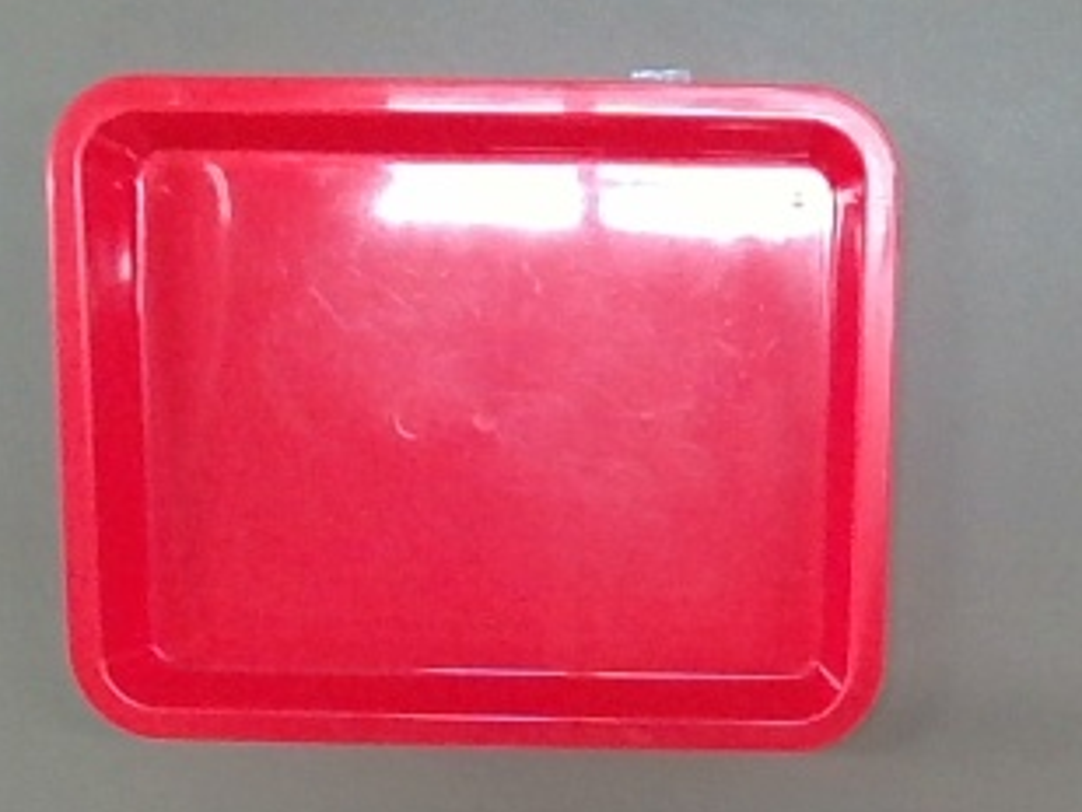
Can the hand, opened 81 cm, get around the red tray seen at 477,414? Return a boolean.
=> true
